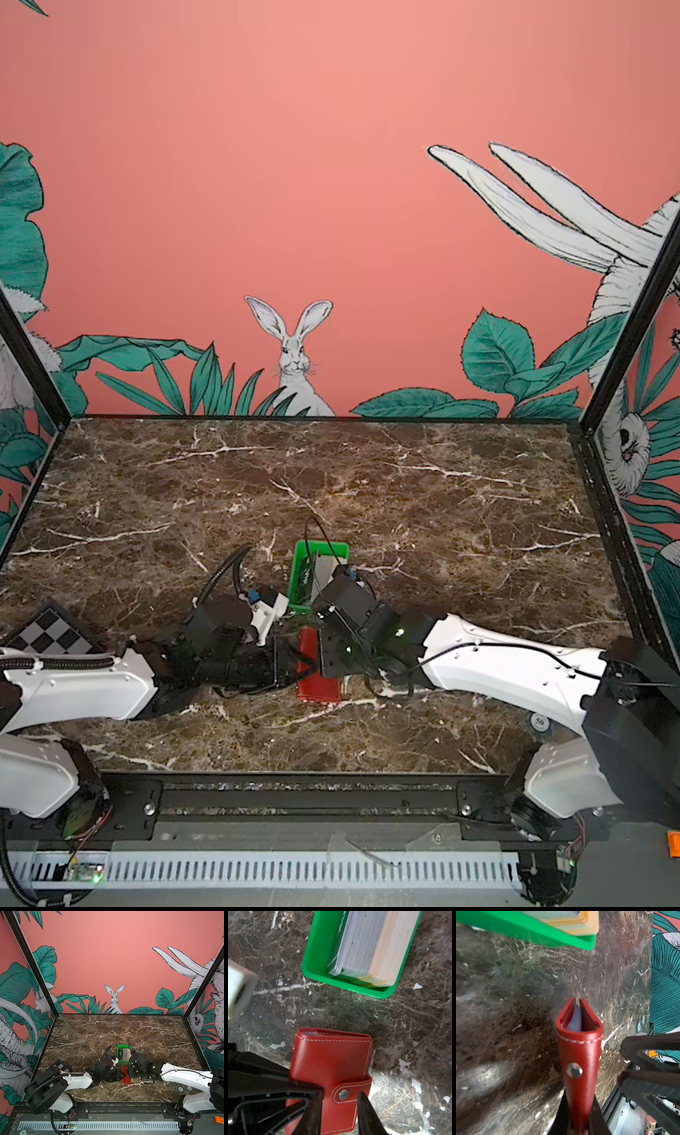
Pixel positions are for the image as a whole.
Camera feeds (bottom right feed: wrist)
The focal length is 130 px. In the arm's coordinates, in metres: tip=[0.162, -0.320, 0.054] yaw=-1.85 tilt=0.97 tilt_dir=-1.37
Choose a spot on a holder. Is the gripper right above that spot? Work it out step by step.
Holder: at (580, 1054)
Where the gripper would land: (543, 1074)
Gap right in the picture: about -0.030 m, after correcting for the viewing angle (in raw pixels, the point is right of the landing spot)
Gap up in the picture: about 0.040 m
Picture right, in the arm's axes = (cos(yaw), sin(yaw)) = (cos(-1.85), sin(-1.85)) = (-0.276, -0.961)
Picture up, in the arm's axes = (-sin(yaw), cos(yaw)) = (0.961, -0.276)
Move = gap right * picture right + gap up * picture up = -0.030 * (-0.276, -0.961) + 0.040 * (0.961, -0.276) = (0.047, 0.018) m
Target = tip + move = (0.162, -0.320) + (0.047, 0.018) = (0.209, -0.302) m
Distance to move = sqrt(0.047^2 + 0.018^2) = 0.050 m
Lined up (within 0.02 m)? 0.050 >= 0.02, so no
